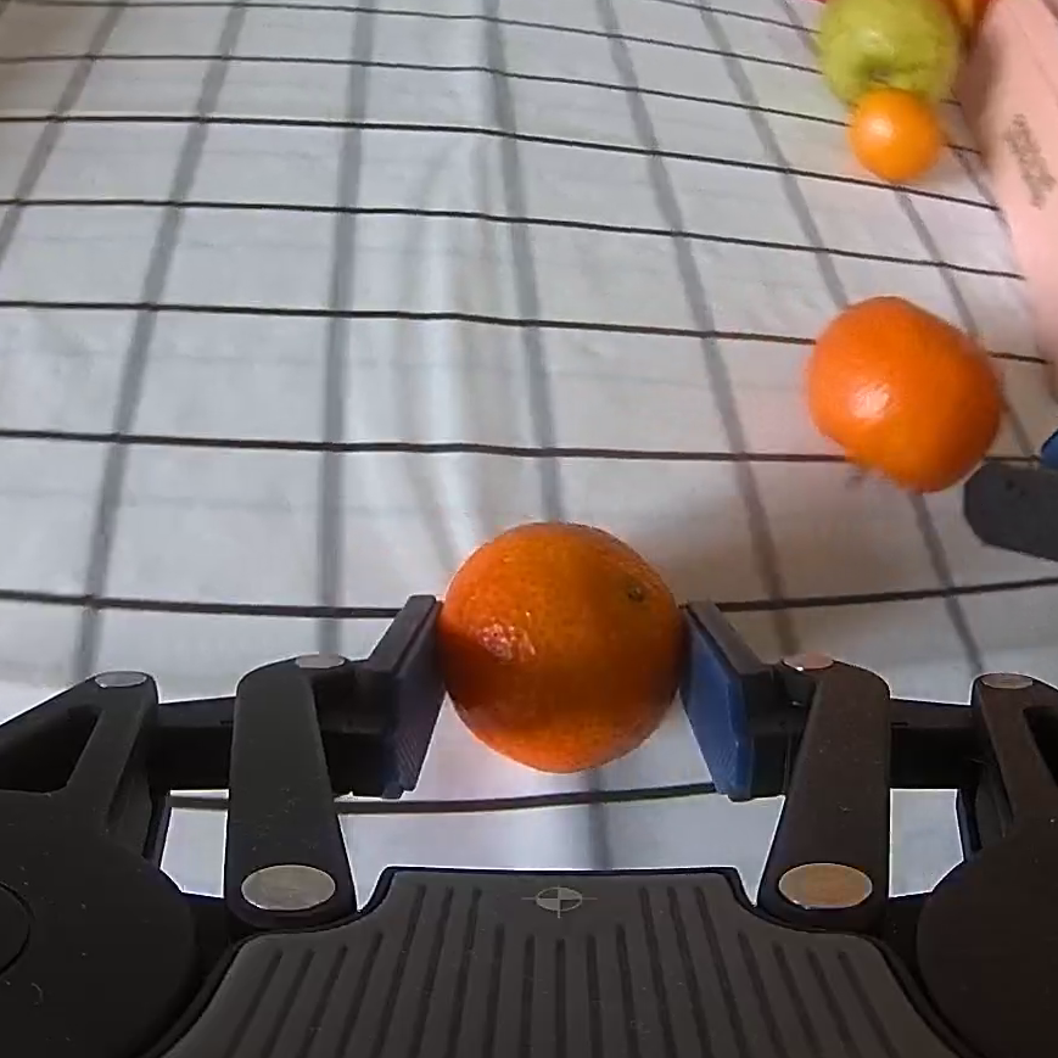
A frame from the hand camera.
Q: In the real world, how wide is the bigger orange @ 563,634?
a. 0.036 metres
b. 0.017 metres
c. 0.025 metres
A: a
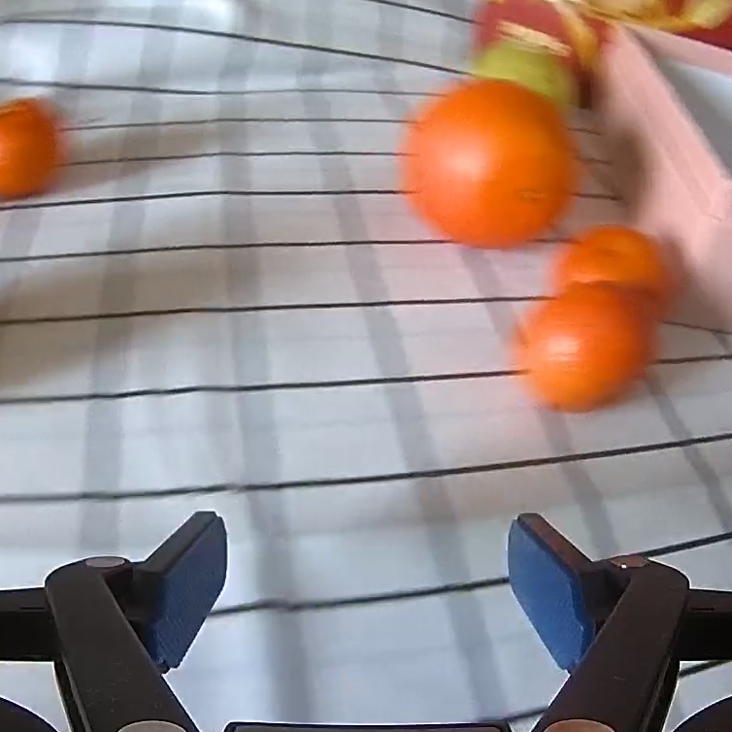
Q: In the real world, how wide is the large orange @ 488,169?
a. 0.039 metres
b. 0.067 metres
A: b
